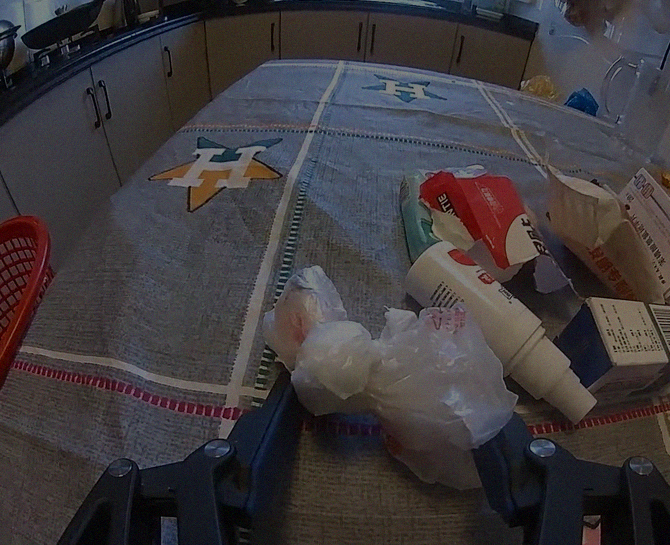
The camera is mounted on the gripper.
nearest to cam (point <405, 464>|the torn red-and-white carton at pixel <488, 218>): Point <405, 464>.
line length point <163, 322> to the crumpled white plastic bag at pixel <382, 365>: 10.9 centimeters.
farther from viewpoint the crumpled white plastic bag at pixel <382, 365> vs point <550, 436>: Point <550, 436>.
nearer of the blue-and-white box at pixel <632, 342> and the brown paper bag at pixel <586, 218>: The blue-and-white box.
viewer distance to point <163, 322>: 14.7 centimeters.
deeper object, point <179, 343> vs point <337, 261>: Point <337, 261>.
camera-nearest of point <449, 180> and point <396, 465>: Point <396, 465>.
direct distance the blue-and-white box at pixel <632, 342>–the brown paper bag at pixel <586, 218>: 6.8 centimeters.
